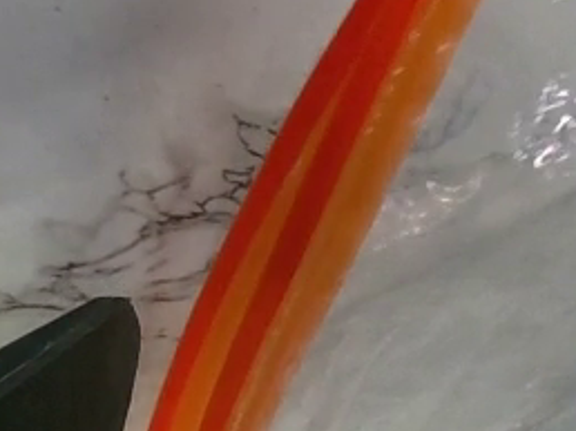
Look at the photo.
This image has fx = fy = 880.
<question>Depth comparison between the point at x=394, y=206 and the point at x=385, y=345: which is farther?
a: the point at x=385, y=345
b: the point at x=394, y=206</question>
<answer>a</answer>
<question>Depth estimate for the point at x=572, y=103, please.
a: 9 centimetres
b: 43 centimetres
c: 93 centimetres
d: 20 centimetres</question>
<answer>d</answer>
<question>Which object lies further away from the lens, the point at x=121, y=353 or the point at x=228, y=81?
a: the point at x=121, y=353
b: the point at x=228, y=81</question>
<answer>b</answer>
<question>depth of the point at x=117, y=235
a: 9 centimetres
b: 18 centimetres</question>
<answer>b</answer>
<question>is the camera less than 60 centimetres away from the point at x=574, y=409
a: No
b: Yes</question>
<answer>b</answer>
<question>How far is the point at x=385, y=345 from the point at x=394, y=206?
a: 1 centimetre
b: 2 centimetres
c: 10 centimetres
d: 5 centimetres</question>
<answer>d</answer>
